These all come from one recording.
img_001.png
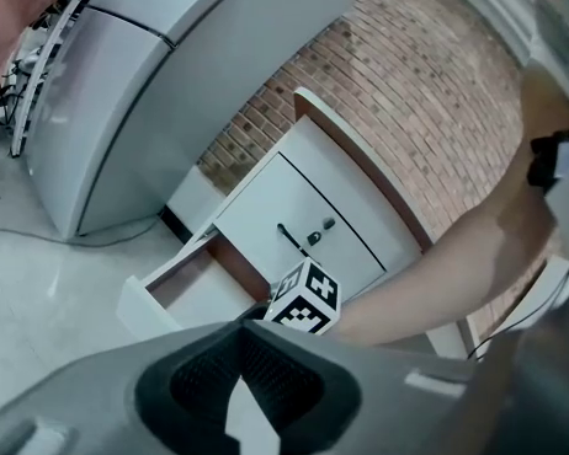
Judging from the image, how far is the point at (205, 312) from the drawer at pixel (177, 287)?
about 91 mm
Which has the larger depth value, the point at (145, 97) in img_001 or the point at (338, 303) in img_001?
the point at (145, 97) in img_001
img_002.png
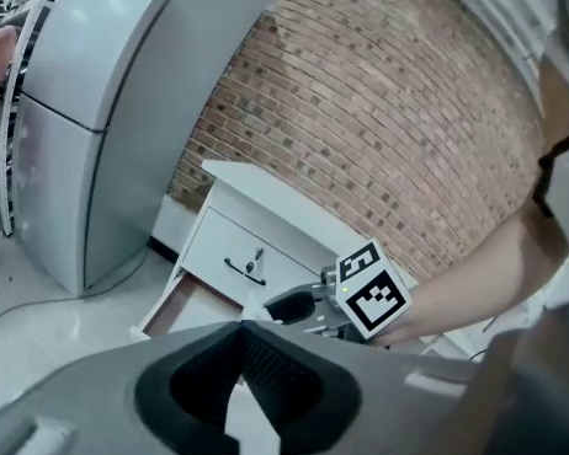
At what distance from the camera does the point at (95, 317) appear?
about 460 mm
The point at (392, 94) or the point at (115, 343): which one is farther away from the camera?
the point at (392, 94)
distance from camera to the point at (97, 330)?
about 438 mm
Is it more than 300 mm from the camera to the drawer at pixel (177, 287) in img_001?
yes
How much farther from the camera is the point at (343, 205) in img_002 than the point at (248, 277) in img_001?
453 mm
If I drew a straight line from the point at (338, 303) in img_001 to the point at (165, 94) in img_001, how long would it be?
about 597 mm
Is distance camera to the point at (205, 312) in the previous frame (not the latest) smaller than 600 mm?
yes
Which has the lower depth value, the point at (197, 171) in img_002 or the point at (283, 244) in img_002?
the point at (283, 244) in img_002
